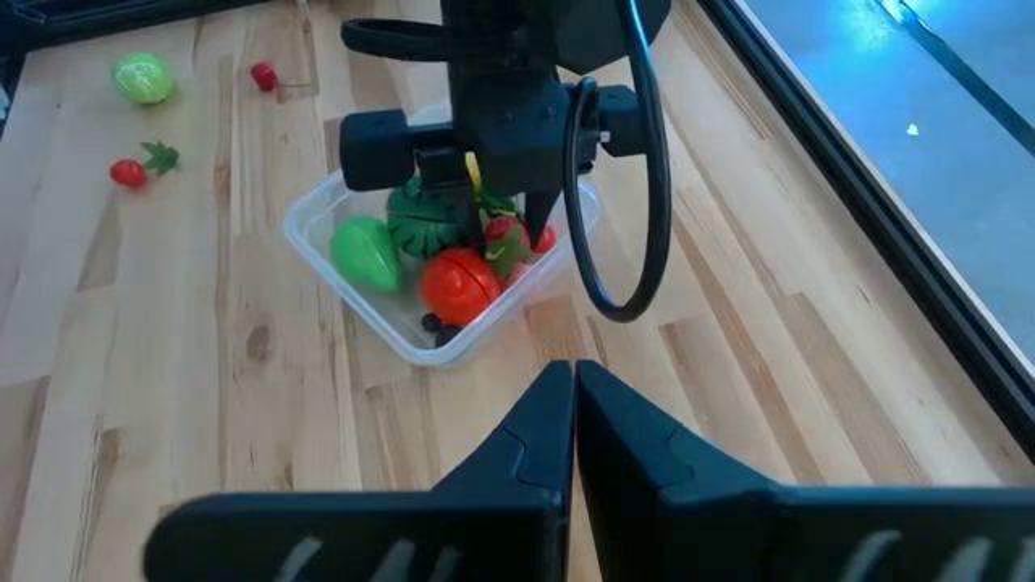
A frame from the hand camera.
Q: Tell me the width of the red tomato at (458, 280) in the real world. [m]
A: ~0.050 m.
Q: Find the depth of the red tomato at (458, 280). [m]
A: ~0.350 m.
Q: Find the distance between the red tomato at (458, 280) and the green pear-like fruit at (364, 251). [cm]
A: ~7.7 cm.
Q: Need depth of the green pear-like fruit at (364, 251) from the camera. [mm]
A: ~376 mm.
